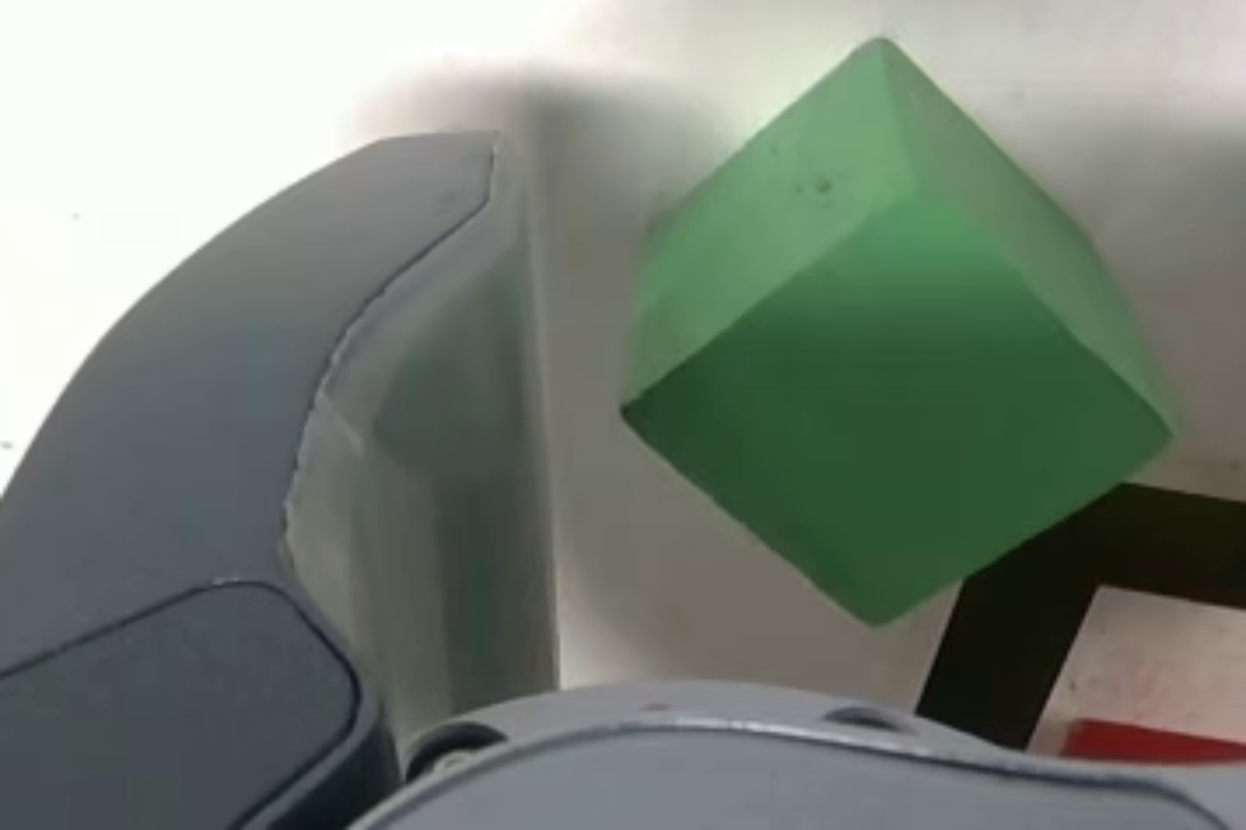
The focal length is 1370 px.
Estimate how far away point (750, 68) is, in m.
0.162
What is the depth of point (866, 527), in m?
0.141
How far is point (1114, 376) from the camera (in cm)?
13.0
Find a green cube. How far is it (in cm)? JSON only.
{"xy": [887, 355], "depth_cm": 13.1}
